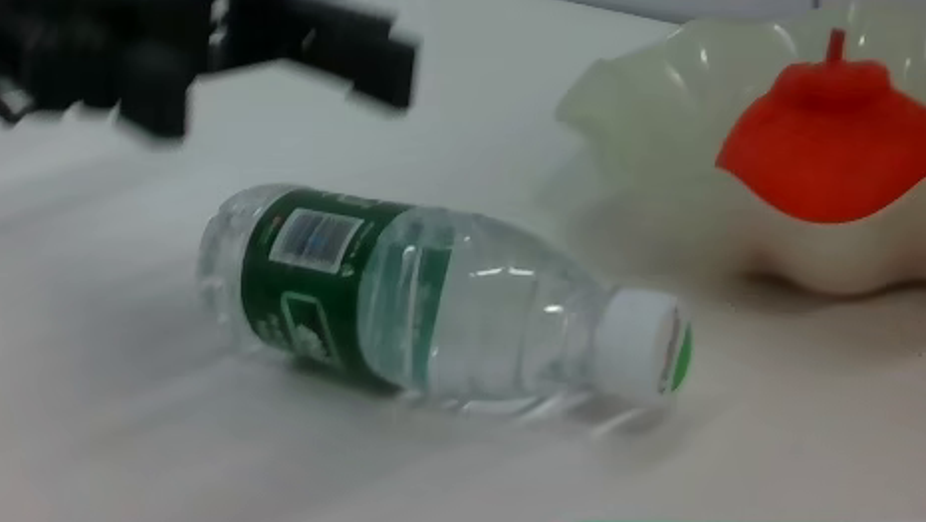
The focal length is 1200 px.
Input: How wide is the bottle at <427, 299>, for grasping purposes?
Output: Probably around 62 millimeters.
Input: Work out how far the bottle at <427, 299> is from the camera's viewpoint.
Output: It's roughly 382 millimeters from the lens.
